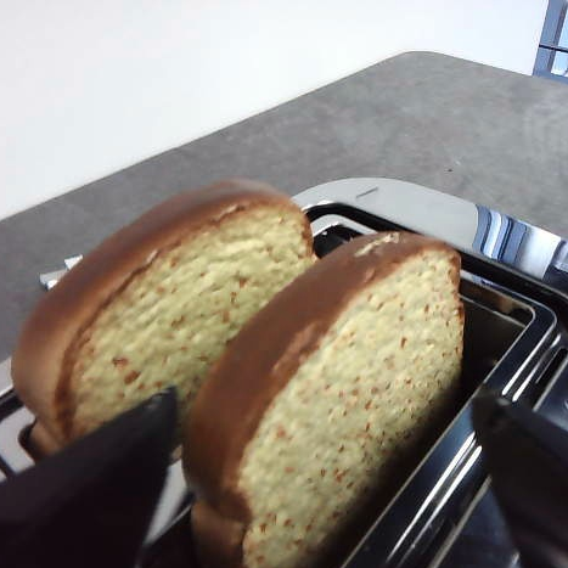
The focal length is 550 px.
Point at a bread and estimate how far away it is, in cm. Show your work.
Pixel: (324, 392)
Opposite edges: (199, 555), (443, 244)
Span in the image = √((443 - 199)² + (555 - 244)²) = 395 px
Actual span ≈ 10.4 cm
Distance = focal length × actual span / span in the image = 550 × 10.4 / 395 = 14.5 cm
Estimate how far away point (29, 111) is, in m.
0.56
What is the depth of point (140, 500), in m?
0.11
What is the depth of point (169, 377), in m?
0.17
